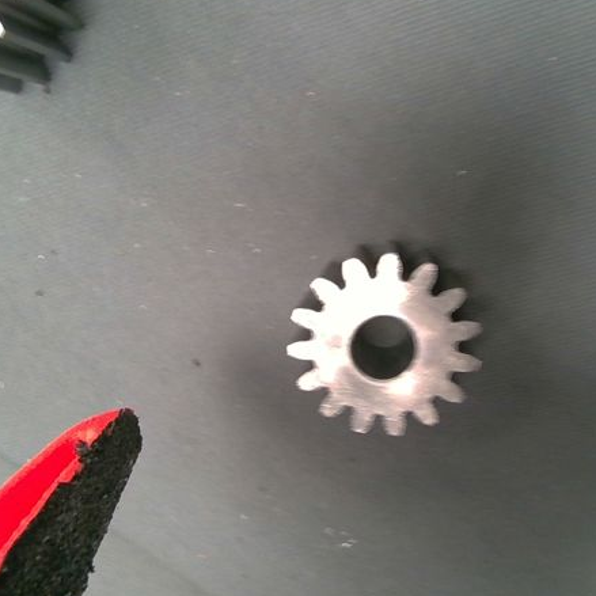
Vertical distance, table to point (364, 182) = 0.0 centimeters.
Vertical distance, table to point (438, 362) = 2.2 centimeters.
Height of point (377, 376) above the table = 2.0 centimeters.
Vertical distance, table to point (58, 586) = 7.6 centimeters.
